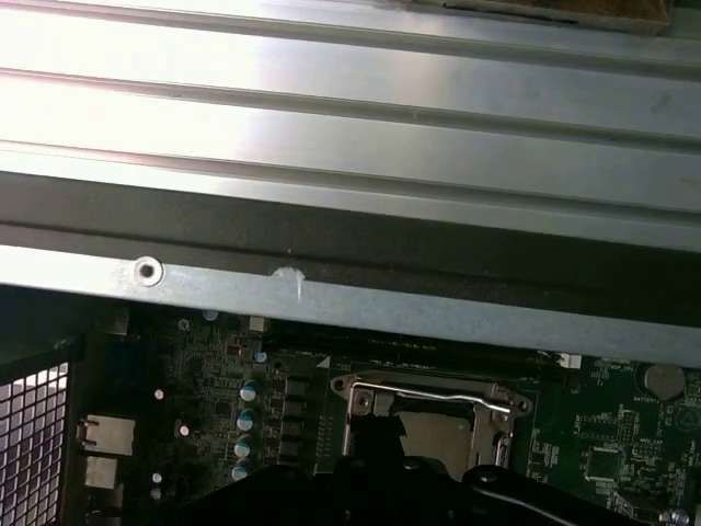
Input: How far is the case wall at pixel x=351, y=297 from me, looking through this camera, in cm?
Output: approximately 7.1 cm
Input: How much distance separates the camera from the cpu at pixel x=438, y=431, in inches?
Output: approximately 8.5 in
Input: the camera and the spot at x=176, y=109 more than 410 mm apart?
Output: no
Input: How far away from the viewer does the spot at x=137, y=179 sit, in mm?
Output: approximately 235 mm
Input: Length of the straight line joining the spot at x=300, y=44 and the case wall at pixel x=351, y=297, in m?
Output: approximately 0.208 m
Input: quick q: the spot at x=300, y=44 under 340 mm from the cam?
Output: yes
